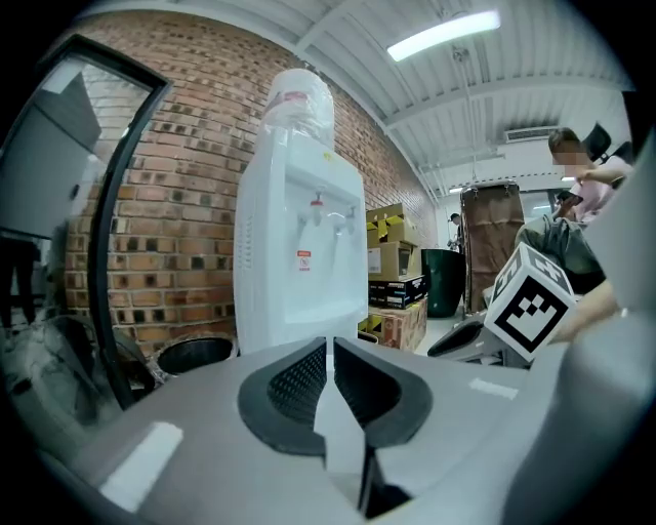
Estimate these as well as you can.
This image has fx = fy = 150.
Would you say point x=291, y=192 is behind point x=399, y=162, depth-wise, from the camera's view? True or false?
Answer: false
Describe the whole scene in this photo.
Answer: A white water dispenser with a large bottle on top stands by a brick wall, with a dark-framed glass panel to the left and stacked boxes to the right. The black jaws of a gripper are in the foreground, and a white cube with a black-and-white marker pattern is on the right. People are in the background under a white ceiling with a bright strip light.
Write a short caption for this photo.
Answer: Gripper facing a water dispenser indoors
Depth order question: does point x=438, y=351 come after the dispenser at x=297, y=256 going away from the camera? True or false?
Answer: false
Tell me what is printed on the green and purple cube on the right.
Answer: The cube on the right is white and black, not green and purple, and it has blocky square marker patterns on it.
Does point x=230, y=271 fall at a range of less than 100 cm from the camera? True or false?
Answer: true
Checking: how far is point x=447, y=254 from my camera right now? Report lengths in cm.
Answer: around 121.8 cm
